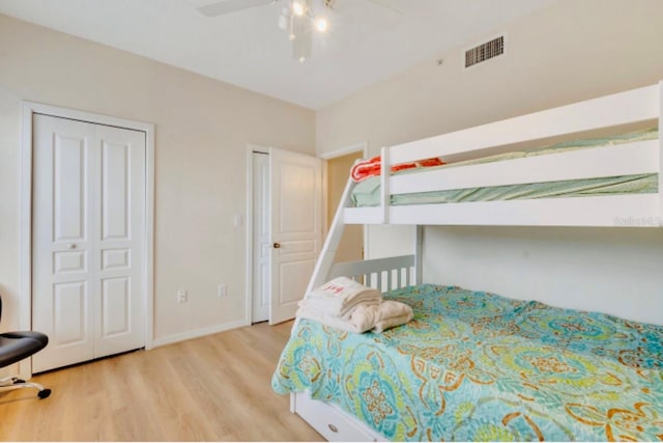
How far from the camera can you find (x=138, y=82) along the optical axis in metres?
2.58

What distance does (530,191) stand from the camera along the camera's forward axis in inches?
44.3

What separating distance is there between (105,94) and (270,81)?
1462 millimetres

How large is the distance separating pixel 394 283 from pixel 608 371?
1.92 m

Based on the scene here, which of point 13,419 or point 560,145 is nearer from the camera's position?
point 560,145

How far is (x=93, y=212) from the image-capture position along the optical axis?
238cm

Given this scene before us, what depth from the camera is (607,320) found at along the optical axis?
1610 mm

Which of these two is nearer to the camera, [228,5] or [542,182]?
[542,182]

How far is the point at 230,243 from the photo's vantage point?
3.13 metres

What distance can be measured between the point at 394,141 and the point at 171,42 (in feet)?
6.94

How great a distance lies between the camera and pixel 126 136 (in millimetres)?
2531

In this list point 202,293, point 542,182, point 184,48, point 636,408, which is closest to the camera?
point 636,408

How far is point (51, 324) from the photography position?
7.28 ft

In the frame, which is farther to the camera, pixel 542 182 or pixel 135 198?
pixel 135 198

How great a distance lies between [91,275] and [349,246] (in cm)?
318

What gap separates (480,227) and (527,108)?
0.91 m

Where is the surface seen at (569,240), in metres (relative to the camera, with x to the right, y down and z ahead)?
(1.54, 0.12, 1.87)

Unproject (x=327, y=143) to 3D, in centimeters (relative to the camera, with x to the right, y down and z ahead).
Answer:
(-5, -99, 368)

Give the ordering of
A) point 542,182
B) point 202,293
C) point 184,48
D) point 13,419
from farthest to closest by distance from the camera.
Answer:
point 202,293
point 184,48
point 13,419
point 542,182

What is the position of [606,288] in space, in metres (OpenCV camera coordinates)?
(1.65, 0.40, 1.74)

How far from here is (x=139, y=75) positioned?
8.46 ft

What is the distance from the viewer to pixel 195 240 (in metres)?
2.91

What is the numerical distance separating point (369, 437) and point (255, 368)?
1.27m
